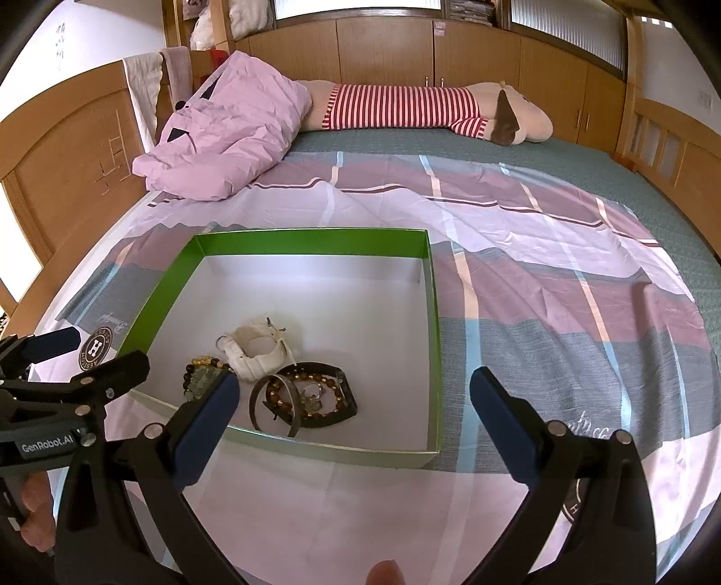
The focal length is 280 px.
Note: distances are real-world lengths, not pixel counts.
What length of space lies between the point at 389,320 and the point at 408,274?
60mm

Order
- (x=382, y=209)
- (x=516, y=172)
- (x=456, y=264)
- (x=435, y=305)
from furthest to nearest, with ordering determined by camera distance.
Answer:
(x=516, y=172) → (x=382, y=209) → (x=456, y=264) → (x=435, y=305)

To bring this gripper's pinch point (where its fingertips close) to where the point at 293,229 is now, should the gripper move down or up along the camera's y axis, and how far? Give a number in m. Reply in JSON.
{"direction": "up", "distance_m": 0.103}

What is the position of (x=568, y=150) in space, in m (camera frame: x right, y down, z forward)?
(0.860, -0.575, 0.763)

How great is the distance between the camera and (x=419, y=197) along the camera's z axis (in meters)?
0.438

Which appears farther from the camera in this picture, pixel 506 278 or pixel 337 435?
pixel 506 278

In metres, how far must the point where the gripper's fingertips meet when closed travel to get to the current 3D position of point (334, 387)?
0.115

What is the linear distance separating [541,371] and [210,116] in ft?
2.490

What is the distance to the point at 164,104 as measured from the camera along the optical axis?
1.805 feet

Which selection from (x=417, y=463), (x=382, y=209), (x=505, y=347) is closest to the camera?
(x=417, y=463)

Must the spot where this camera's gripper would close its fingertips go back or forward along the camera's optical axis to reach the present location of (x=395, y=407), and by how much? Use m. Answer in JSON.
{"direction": "forward", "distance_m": 0.090}

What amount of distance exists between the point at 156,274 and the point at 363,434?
40.2 centimetres

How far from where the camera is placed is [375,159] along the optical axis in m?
0.583

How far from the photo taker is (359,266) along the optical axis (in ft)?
1.010

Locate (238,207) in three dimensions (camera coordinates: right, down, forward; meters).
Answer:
(-0.230, -0.166, 0.488)

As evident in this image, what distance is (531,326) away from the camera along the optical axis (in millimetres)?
250

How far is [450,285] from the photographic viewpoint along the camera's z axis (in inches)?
12.15

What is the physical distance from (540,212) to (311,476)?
531mm

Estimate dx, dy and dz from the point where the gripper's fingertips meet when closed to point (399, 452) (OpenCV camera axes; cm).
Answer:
(2.2, 5.1, 0.3)

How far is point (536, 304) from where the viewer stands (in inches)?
10.63

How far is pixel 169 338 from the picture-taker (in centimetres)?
26.1

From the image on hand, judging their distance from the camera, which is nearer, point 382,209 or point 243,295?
point 243,295

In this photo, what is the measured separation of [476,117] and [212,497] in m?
1.073

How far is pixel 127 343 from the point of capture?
0.197 metres

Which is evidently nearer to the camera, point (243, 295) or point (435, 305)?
point (435, 305)

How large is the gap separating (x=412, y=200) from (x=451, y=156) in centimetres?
29.6

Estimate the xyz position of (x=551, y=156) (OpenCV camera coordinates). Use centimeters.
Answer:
(65.2, -45.4, 67.2)
